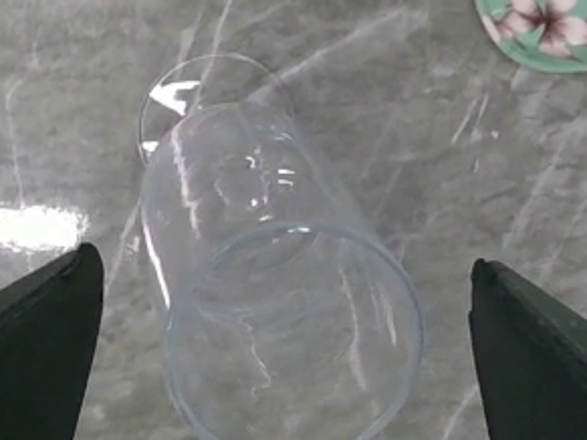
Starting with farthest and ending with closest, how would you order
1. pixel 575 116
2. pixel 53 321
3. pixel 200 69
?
pixel 575 116 > pixel 200 69 > pixel 53 321

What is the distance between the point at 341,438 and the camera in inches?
16.80

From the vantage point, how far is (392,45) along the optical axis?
0.374m

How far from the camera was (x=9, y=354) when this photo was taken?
0.108m

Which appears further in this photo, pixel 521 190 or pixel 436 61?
pixel 521 190

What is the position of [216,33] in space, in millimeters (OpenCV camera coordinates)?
(-35, -86, 360)

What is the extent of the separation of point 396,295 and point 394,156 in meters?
0.073

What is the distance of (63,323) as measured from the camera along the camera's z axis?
130mm

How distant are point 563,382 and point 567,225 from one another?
340 mm

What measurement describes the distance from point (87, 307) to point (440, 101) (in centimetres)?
27.4

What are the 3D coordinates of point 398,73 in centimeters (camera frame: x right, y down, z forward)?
(5.1, -7.1, 37.8)

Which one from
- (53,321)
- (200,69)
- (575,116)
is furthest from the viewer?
(575,116)

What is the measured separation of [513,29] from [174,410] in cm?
25.5

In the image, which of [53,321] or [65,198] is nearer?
[53,321]

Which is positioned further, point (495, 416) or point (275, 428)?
point (275, 428)

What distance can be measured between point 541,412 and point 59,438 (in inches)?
3.01

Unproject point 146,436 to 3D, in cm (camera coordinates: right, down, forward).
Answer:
(-7.4, 10.9, 40.8)

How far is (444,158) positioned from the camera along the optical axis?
0.393 meters

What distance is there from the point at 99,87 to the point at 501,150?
198mm

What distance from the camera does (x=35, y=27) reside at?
34.8 centimetres

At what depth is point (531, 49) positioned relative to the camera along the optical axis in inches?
14.80

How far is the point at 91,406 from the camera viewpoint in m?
0.399

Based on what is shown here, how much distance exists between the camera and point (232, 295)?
39.4cm
